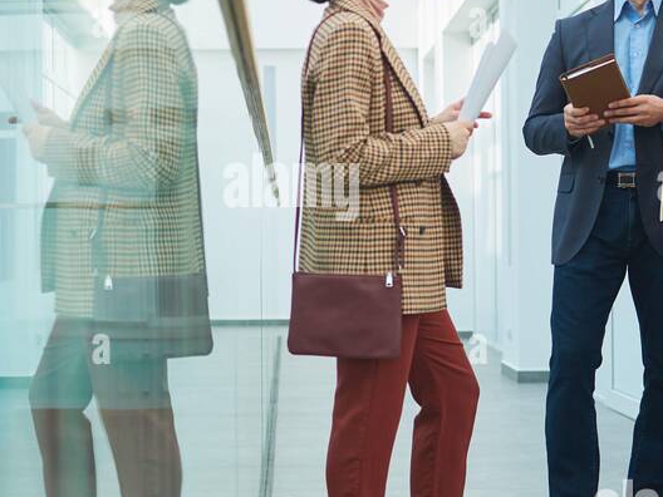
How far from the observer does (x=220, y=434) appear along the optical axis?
2.28 meters

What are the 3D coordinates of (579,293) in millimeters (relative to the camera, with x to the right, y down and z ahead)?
(644, 116, 3230)

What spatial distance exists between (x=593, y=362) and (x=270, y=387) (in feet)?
9.64

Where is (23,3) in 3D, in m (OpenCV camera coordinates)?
(-0.32, -0.25, 1.26)

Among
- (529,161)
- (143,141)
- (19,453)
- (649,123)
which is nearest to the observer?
(19,453)

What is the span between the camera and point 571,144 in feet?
10.7

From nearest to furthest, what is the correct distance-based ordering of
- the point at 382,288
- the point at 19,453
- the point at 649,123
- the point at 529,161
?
the point at 19,453 < the point at 382,288 < the point at 649,123 < the point at 529,161

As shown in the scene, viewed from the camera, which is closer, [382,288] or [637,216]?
[382,288]

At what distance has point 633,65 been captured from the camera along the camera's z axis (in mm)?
3417

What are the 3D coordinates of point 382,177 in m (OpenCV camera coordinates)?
(0.11, -0.15, 2.65)

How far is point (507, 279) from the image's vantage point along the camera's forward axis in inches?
338

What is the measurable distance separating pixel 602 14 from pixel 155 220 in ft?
6.95

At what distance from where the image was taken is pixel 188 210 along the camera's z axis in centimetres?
183

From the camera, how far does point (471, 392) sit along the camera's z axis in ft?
9.65

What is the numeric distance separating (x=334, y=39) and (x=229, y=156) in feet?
1.94

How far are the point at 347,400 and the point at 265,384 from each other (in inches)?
70.7

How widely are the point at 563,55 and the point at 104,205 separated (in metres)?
2.24

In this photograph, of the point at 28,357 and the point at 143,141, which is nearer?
the point at 28,357

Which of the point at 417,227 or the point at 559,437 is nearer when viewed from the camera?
the point at 417,227

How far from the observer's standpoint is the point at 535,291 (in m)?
7.60

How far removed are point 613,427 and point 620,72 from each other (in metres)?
2.96

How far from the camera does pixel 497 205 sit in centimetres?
958

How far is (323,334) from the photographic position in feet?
8.67
